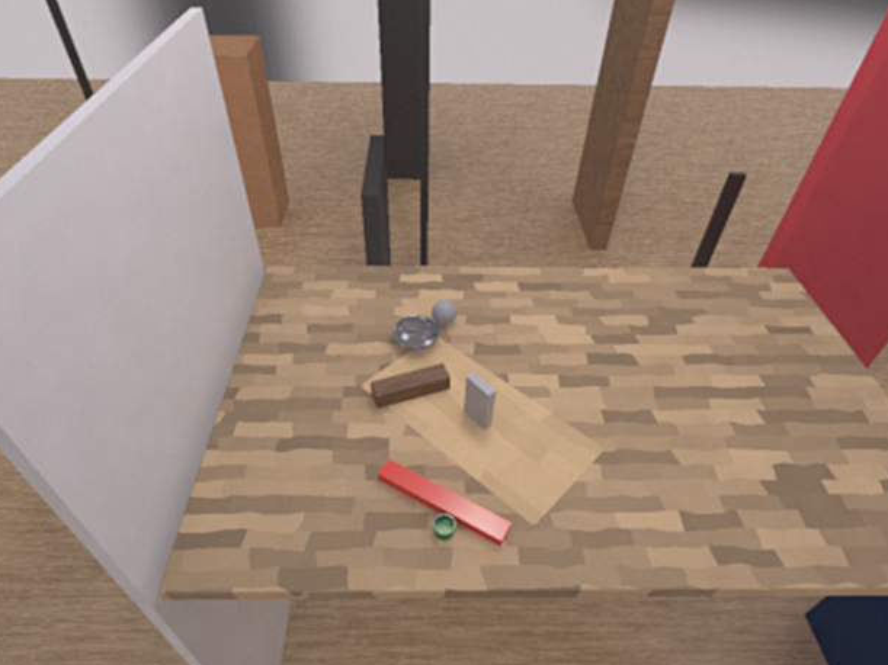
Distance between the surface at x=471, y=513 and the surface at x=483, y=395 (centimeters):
20.5
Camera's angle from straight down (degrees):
47
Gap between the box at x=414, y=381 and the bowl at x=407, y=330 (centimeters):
6.4
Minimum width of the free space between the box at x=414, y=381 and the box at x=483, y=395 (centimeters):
5.9
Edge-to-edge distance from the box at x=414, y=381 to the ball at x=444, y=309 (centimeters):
13.7
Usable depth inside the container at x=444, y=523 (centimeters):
1.7
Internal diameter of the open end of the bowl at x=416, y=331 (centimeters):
9.8
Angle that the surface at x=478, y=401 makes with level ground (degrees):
90
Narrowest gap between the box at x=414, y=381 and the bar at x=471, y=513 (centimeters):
13.1
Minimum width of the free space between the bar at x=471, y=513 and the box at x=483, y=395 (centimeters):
15.6
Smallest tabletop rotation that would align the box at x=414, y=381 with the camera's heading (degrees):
67
